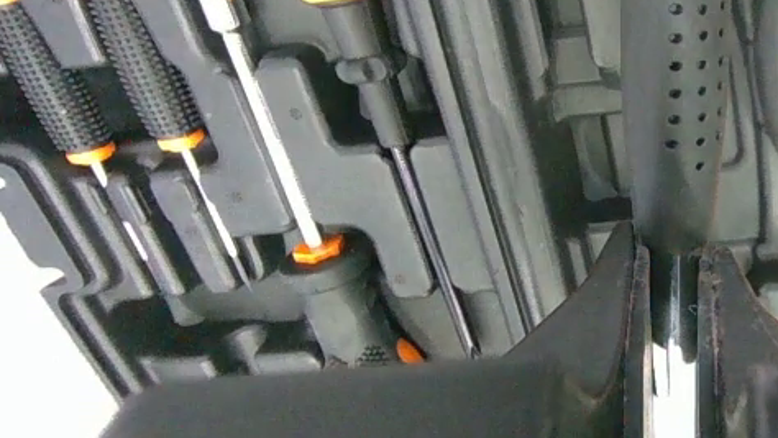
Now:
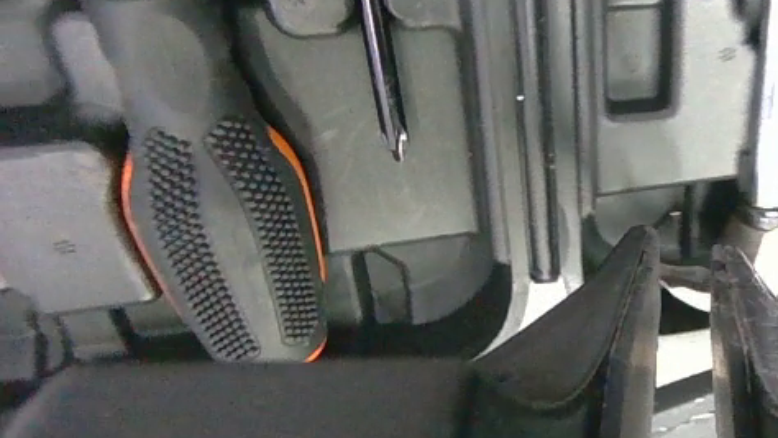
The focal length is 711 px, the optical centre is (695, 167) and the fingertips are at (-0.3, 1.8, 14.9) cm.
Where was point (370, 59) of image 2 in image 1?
[449, 310]
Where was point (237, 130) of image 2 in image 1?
[374, 354]
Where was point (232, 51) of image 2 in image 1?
[375, 306]
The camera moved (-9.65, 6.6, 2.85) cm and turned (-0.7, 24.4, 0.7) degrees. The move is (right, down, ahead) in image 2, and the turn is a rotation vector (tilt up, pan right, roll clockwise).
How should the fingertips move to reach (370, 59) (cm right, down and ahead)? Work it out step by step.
Match in image 1: (449, 310)
Lens distortion: small
Without the rotation = (449, 310) rotated by (0.7, -24.4, -0.7) degrees = (25, 349)
Disparity in x = 25 − 370 = -345 px
Pixels from centre = 25 − 695 = -670 px
Depth = (focal length × move right − pixels from centre × move ahead) / disparity = (711 × (-9.65) − (-670) × 2.85) / (-345) = (-6861.15 − (-1909.5)) / (-345) = -4951.65 / (-345) = 14.4 cm
Right of the camera = (x − centre x) × depth / focal length = (370 − 695) × 14.4 / 711 = -6.6 cm
Down from the camera = (y − centre y) × depth / focal length = (59 − 167) × 14.4 / 711 = -2.2 cm
From the fingertips = (right, down, depth) − fingertips = (-6.6, -2.2, 14.4) − (-0.3, 1.8, 14.9) = (-6.3, -4.0, -0.5) cm
Between the fingers? no
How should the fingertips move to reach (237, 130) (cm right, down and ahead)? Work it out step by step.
Match in image 1: (374, 354)
Lens distortion: small
Without the rotation = (374, 354) rotated by (0.7, -24.4, -0.7) degrees = (-108, 421)
Disparity in x = -108 − 237 = -345 px
Pixels from centre = -108 − 695 = -803 px
Depth = (focal length × move right − pixels from centre × move ahead) / disparity = (711 × (-9.65) − (-803) × 2.85) / (-345) = (-6861.15 − (-2288.55)) / (-345) = -4572.6 / (-345) = 13.3 cm
Right of the camera = (x − centre x) × depth / focal length = (237 − 695) × 13.3 / 711 = -8.6 cm
Down from the camera = (y − centre y) × depth / focal length = (130 − 167) × 13.3 / 711 = -0.7 cm
From the fingertips = (right, down, depth) − fingertips = (-8.6, -0.7, 13.3) − (-0.3, 1.8, 14.9) = (-8.3, -2.5, -1.6) cm
Between the fingers? no
